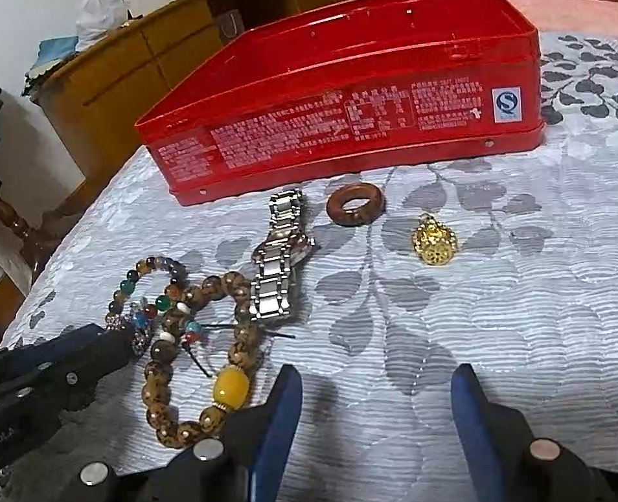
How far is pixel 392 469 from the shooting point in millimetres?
107

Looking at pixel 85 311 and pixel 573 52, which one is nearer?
pixel 85 311

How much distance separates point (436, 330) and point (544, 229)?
0.223ft

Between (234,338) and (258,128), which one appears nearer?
(234,338)

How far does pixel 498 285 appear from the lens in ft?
0.457

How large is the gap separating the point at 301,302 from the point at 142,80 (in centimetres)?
164.6

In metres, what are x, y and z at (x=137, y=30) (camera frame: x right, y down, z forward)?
(-0.753, -0.913, 1.370)

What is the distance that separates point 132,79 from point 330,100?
5.172 feet

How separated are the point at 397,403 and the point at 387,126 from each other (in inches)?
5.58

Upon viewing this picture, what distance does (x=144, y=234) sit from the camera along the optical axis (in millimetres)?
272

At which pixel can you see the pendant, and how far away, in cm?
(433, 243), 16.4 cm

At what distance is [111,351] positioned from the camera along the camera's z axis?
167 mm

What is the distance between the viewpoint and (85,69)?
125.4 centimetres

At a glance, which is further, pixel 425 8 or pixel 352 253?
pixel 425 8

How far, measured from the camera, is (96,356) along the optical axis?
15.7 centimetres

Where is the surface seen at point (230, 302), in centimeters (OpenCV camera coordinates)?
(-3.8, 2.4, 18.7)

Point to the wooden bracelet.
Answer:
[208, 359]

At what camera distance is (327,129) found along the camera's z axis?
0.211 metres

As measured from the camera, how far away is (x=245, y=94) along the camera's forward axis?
8.01 inches
